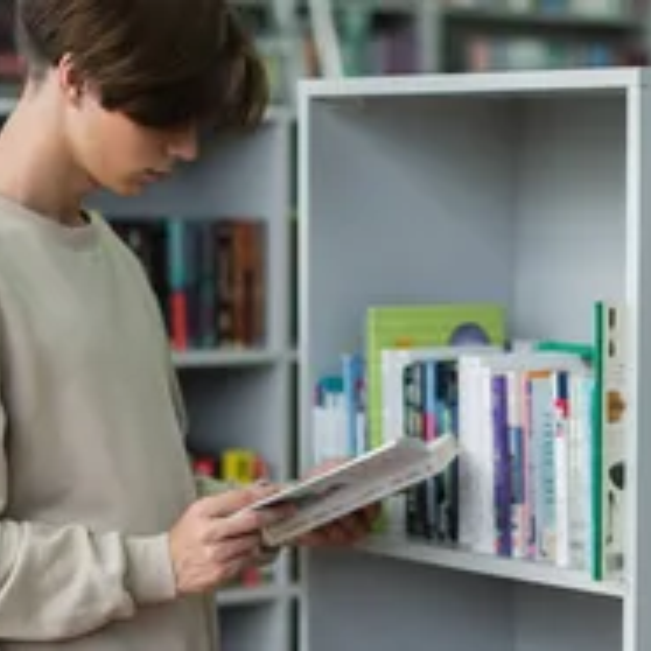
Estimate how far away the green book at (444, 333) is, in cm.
316.2
